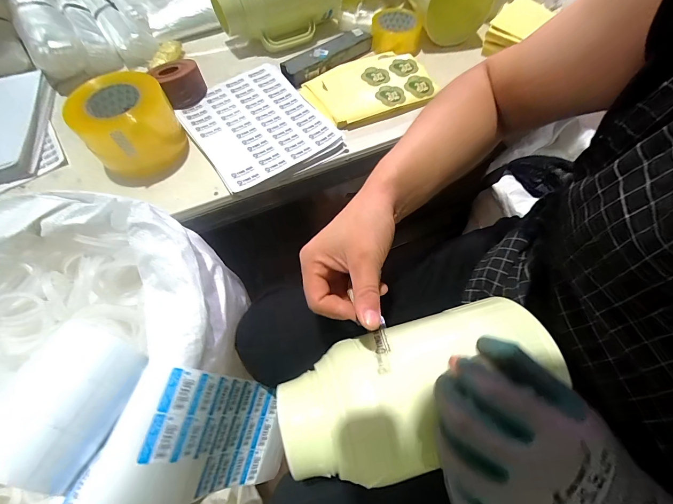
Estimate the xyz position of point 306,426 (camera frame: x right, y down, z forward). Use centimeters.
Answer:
(-2.6, 15.1, 26.8)

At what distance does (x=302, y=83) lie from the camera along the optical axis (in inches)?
23.83

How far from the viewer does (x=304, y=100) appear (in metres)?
0.562

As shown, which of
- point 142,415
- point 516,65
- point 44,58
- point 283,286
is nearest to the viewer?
point 142,415

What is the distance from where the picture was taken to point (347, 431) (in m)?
0.246

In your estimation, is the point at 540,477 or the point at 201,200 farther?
the point at 201,200

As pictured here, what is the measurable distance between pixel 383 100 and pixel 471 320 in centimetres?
42.0

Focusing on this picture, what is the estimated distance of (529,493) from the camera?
18.0 centimetres

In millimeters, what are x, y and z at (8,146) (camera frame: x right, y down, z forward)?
(-758, -245, 715)

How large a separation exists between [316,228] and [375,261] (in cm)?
83.2

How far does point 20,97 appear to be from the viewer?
0.667 metres

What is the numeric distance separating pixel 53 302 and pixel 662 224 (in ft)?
1.733

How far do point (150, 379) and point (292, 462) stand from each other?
0.466 ft

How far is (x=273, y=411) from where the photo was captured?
0.397 metres

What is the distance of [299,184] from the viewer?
0.537m

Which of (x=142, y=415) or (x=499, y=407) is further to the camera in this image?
(x=142, y=415)

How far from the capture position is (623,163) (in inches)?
7.95

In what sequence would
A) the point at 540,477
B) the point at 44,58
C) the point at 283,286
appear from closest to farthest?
the point at 540,477 < the point at 44,58 < the point at 283,286

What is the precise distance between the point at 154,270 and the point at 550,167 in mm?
784

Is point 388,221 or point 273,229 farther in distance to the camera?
point 273,229

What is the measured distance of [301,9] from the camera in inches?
25.23

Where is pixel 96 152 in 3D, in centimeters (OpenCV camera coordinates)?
(-36.3, -15.0, 46.8)

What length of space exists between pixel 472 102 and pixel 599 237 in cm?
19.4
